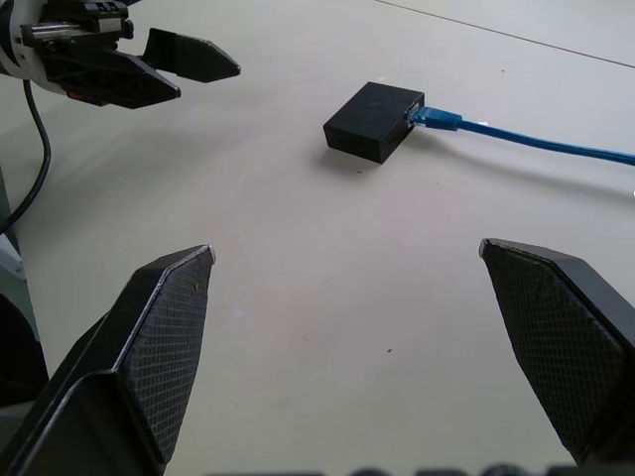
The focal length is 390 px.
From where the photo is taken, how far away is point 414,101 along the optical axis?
260 millimetres

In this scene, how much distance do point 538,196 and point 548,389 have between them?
16.4cm

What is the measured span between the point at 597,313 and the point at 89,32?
11.69 inches

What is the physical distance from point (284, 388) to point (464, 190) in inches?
5.77

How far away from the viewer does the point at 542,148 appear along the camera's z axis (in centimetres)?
22.8

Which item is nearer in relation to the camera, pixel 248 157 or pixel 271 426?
pixel 271 426

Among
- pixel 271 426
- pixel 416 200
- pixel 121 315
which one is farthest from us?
pixel 416 200

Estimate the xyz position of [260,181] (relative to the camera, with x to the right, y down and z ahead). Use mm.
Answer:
(-36, -38, 272)

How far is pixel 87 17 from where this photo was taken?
242mm

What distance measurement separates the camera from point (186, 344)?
3.08 inches

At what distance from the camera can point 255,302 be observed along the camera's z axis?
0.690ft

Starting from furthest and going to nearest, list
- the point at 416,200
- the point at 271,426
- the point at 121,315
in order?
1. the point at 416,200
2. the point at 271,426
3. the point at 121,315

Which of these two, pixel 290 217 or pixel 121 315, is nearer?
pixel 121 315

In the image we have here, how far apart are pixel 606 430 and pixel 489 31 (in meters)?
0.351

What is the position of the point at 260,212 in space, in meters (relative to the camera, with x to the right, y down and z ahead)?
(-0.033, -0.016, 0.254)

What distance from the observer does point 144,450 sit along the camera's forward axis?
0.064 meters

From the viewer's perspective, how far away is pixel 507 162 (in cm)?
23.0

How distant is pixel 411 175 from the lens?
9.60 inches

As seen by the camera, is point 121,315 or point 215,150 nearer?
point 121,315

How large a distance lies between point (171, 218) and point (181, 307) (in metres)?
0.206

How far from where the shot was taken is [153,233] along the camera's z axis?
26.5 cm

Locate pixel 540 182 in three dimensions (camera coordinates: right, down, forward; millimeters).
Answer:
(126, -30, 215)

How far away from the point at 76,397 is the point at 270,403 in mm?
132
